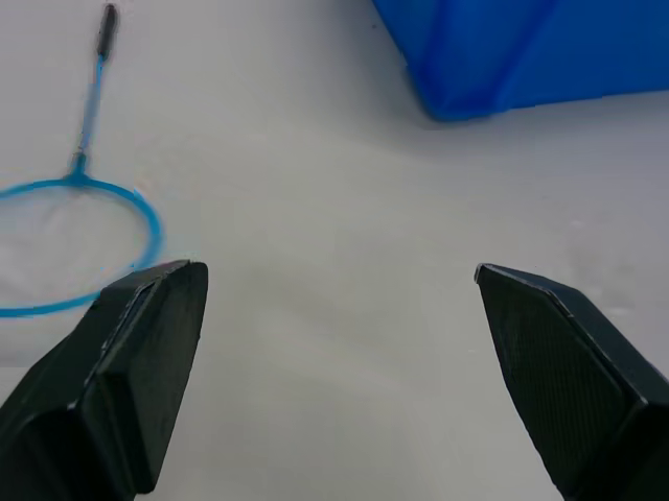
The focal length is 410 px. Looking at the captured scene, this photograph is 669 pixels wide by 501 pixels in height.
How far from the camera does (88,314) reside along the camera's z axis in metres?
0.07

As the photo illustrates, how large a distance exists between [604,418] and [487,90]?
18.5cm

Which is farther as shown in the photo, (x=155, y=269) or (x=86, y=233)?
(x=86, y=233)

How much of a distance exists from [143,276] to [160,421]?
2.6cm

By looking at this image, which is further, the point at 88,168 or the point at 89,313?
the point at 88,168

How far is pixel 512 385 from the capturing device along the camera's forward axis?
81mm

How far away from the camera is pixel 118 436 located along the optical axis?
0.201 ft

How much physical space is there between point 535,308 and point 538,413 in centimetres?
1.9

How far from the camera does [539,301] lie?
7.4 cm

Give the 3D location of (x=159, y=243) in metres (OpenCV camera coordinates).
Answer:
(-0.064, -0.002, 0.153)

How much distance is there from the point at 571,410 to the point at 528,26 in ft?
0.56

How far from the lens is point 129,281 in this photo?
2.95 inches

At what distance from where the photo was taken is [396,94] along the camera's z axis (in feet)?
0.74

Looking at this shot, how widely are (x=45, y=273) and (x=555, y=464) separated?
16.2cm

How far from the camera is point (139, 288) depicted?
0.07 meters

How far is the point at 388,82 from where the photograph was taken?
0.759ft

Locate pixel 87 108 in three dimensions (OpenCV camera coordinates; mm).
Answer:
(-114, -66, 192)

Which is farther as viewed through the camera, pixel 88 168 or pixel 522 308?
pixel 88 168

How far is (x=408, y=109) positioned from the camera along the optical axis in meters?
0.22

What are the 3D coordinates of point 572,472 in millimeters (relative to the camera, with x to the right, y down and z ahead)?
(39, 36, 65)

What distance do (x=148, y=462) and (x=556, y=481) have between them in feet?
0.22
